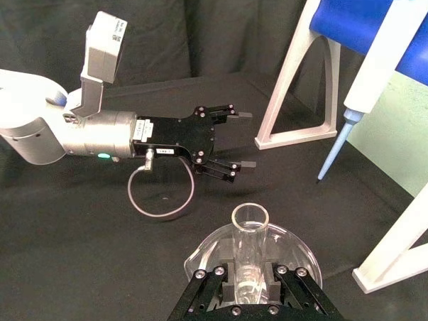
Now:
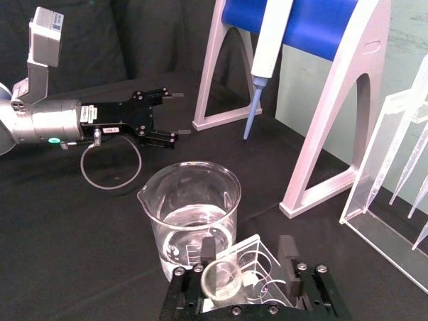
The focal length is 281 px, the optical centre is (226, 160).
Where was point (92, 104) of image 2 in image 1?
[149, 118]
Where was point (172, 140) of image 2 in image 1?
[232, 173]
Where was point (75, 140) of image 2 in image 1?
[126, 157]
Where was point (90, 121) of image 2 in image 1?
[144, 140]
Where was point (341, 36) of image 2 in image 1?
out of view
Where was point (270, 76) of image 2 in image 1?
[367, 111]
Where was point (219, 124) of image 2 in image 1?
[285, 144]
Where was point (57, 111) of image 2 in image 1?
[111, 124]
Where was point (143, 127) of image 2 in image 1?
[201, 153]
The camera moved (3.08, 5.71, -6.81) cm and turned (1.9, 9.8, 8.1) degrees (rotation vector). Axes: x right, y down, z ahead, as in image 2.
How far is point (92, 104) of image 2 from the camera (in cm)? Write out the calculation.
Match in image 1: (149, 118)
Lens distortion: small
Corrected for the turn = (149, 118) rotated by (-1.9, -9.8, -8.1) degrees = (90, 140)
Disparity in y = 140 - 104 = 36 px
Pixels from centre = 140 - 160 = -20 px
Depth = (focal length * move down - pixels from centre * move ahead) / disparity = (281 * 5.71 - (-20) * (-6.81)) / 36 = (1604.51 - 136.2) / 36 = 1468.31 / 36 = 40.8 cm
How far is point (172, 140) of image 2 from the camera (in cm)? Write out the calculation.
Match in image 1: (232, 173)
Lens distortion: small
Corrected for the turn = (232, 173) rotated by (-1.9, -9.8, -8.1) degrees = (186, 185)
Disparity in y = 185 - 140 = 45 px
Pixels from centre = 185 - 160 = 25 px
Depth = (focal length * move down - pixels from centre * move ahead) / disparity = (281 * 5.71 - 25 * (-6.81)) / 45 = (1604.51 - (-170.25)) / 45 = 1774.76 / 45 = 39.4 cm
